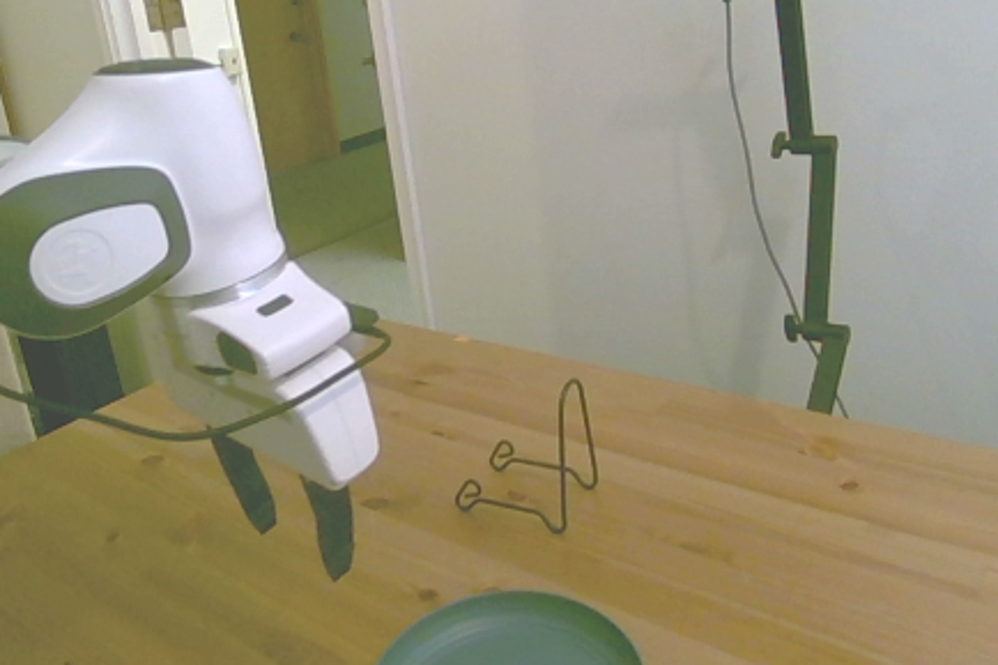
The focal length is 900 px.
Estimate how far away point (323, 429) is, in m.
0.513
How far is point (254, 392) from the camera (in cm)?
56.3
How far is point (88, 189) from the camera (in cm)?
45.7
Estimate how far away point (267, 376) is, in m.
0.504
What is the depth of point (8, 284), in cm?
44.2
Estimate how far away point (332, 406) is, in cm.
51.7
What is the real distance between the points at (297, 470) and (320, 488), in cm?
2.0
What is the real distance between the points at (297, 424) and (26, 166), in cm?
20.8
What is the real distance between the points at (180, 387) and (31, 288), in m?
0.213
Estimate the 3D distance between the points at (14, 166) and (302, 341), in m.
0.179
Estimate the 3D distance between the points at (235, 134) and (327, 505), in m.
0.243
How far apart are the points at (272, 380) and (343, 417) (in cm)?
4.9
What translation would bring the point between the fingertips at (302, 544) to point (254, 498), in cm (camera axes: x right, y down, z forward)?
-3.7, -2.8, 1.5
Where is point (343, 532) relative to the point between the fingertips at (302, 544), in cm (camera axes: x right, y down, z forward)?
3.5, -2.4, -4.4
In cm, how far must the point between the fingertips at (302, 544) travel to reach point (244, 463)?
7.0
